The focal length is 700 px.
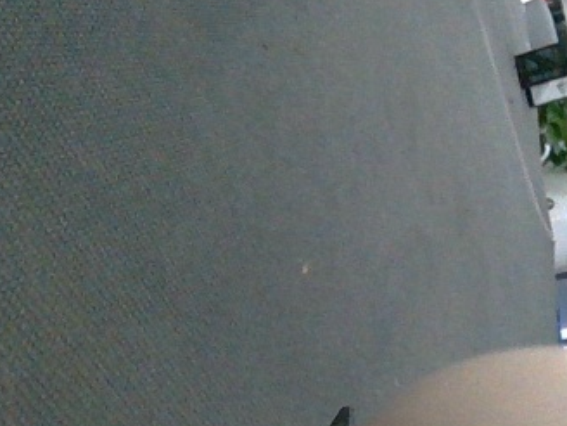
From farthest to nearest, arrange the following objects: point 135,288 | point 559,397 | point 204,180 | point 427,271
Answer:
point 427,271
point 204,180
point 135,288
point 559,397

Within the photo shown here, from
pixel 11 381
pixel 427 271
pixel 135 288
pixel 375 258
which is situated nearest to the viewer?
pixel 11 381

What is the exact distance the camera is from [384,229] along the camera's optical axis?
1.318 feet

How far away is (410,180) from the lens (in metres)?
0.48

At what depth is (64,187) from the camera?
177 millimetres

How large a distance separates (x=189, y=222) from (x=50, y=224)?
0.06 metres

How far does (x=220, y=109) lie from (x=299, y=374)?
103mm

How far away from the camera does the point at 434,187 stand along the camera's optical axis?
541mm

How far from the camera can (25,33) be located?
18.0 cm

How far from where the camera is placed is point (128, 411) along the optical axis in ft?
0.57

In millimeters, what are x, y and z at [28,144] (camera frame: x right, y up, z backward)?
(-59, 15, -170)

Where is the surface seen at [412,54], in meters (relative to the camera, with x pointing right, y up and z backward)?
(0.108, 0.131, -0.581)

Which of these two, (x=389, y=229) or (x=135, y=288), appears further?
(x=389, y=229)

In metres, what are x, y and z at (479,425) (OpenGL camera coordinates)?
(0.023, -0.024, -0.077)

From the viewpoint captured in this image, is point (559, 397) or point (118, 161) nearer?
point (559, 397)

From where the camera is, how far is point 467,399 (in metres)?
0.08

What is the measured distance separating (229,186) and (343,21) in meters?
0.21

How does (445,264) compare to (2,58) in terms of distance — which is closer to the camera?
(2,58)

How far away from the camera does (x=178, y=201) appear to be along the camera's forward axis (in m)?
0.22

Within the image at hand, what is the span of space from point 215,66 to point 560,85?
4.682ft

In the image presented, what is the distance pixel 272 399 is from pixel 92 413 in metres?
0.09

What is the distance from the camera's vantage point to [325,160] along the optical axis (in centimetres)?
34.7

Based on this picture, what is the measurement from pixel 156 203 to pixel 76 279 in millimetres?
43
